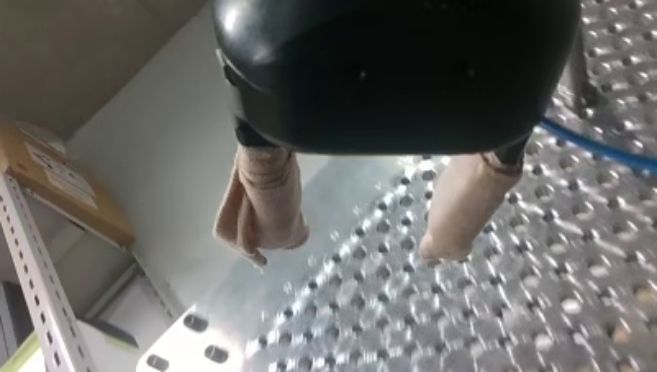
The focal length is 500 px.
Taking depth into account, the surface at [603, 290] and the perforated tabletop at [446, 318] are 6.7 centimetres apart.
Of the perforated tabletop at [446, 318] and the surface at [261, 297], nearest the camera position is the perforated tabletop at [446, 318].
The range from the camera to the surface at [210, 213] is 144.7 centimetres.
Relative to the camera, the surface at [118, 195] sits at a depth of 171.3 centimetres.
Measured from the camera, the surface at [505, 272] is 22.8 centimetres away.
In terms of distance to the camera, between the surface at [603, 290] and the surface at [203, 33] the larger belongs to the surface at [203, 33].
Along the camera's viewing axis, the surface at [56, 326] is 73.2 centimetres out.
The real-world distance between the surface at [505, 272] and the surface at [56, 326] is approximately 71.5 centimetres.
